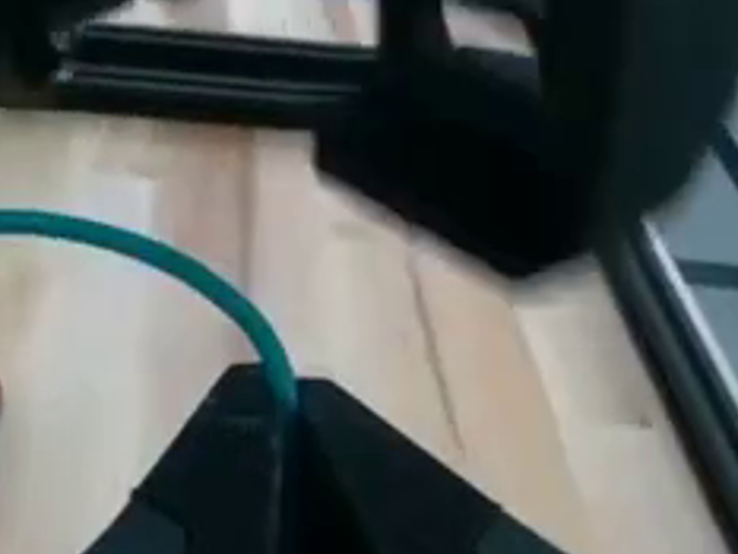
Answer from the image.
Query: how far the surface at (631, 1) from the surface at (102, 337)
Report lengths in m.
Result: About 0.394 m
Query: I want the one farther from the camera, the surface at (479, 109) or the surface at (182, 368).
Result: The surface at (182, 368)
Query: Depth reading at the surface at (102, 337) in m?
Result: About 0.435 m
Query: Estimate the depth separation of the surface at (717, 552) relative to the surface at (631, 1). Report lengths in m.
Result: About 0.356 m
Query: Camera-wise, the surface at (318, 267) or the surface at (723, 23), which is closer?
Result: The surface at (723, 23)
